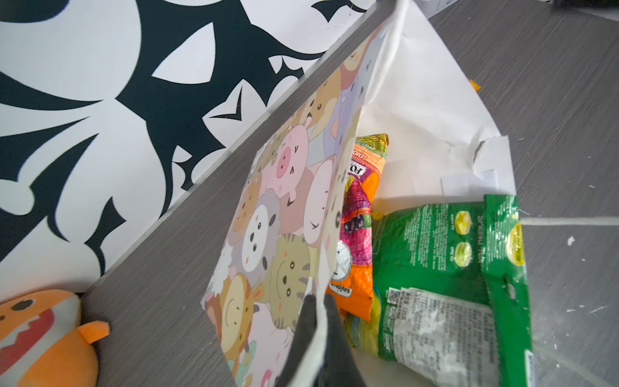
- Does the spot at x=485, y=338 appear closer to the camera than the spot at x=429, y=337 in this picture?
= yes
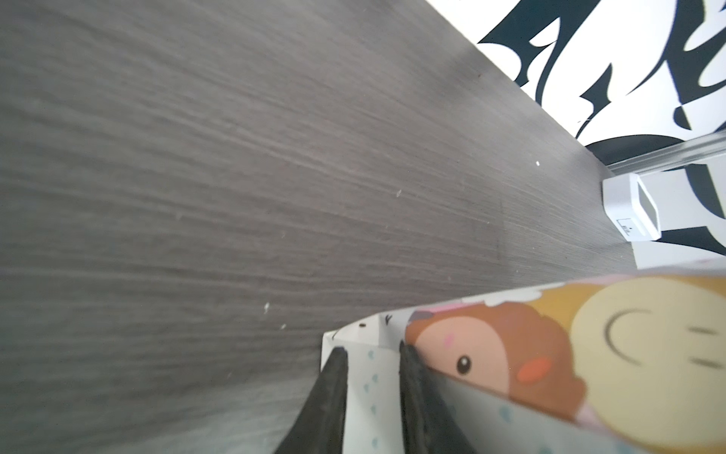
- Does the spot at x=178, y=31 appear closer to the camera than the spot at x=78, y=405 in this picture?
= no
